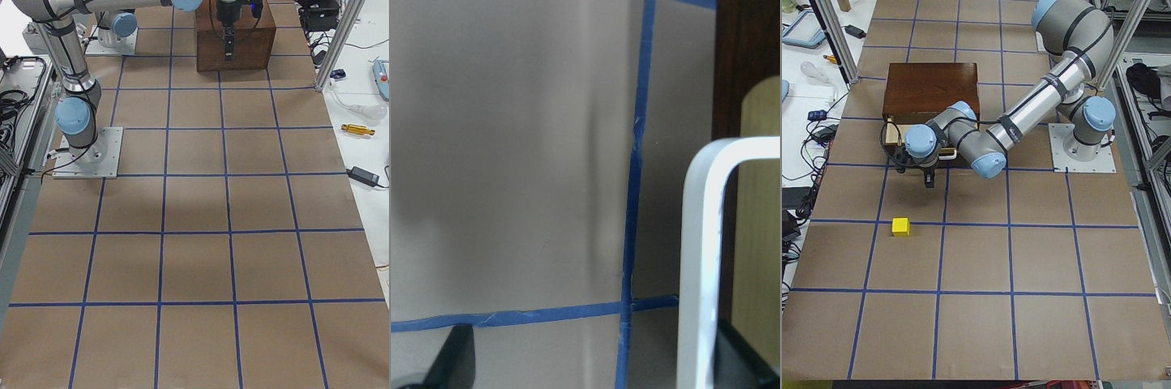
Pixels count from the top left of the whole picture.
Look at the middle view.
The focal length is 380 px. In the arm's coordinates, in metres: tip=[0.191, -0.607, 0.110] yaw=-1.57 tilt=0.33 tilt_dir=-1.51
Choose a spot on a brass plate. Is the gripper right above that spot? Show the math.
Brass plate: at (773, 226)
Spot straight below the gripper: (522, 261)
Error right in the image: about 0.071 m
Error up in the image: about 0.045 m
Image right, in the arm's axes = (cos(yaw), sin(yaw)) = (cos(-1.57), sin(-1.57)) = (0.001, -1.000)
Image up, in the arm's axes = (-sin(yaw), cos(yaw)) = (1.000, 0.001)
Move = error right * image right + error up * image up = 0.071 * (0.001, -1.000) + 0.045 * (1.000, 0.001) = (0.045, -0.071) m
Goal = tip + move = (0.191, -0.607) + (0.045, -0.071) = (0.236, -0.678) m
Length of the move = sqrt(0.045^2 + (-0.071)^2) = 0.084 m
Lined up (within 0.02 m)? 0.084 >= 0.02, so no
